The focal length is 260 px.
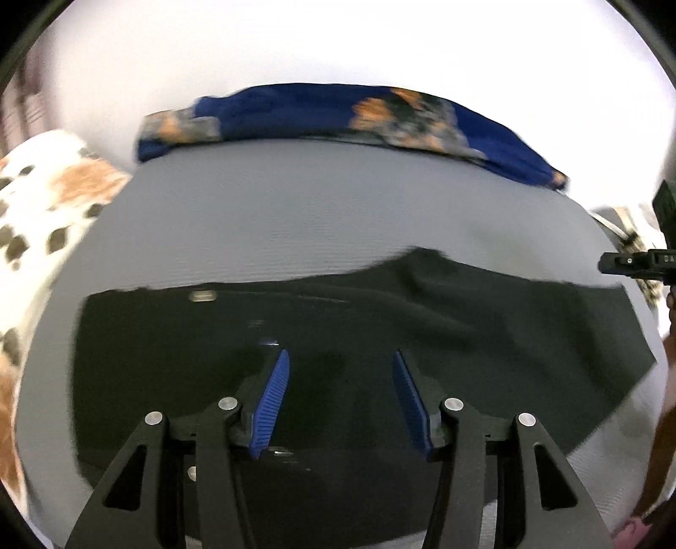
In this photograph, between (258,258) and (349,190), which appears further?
(349,190)

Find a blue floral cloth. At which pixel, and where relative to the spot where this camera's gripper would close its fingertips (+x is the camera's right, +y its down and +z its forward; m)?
[338, 113], offset (-0.001, -0.331, 0.250)

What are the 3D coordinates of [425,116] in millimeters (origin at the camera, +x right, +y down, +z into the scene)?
(161, -315, 393)

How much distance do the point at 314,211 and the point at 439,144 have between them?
1.030 feet

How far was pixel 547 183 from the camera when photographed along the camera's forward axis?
0.485 metres

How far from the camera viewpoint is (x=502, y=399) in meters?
0.156

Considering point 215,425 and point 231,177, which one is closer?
point 215,425

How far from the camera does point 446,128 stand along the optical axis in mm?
402

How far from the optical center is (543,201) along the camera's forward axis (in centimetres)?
43.7

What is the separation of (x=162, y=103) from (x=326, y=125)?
39.5cm

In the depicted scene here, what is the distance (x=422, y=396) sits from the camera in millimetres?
79

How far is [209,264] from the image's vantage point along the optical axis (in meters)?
0.229

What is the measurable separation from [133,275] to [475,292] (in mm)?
343

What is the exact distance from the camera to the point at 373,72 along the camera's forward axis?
39.2cm

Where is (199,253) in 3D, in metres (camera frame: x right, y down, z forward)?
(-0.142, -0.033, 0.237)

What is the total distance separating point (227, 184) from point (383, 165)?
0.242 meters

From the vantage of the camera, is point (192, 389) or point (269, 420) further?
point (192, 389)

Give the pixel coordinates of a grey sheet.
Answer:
[317, 210]

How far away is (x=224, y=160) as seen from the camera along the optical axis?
13.91 inches
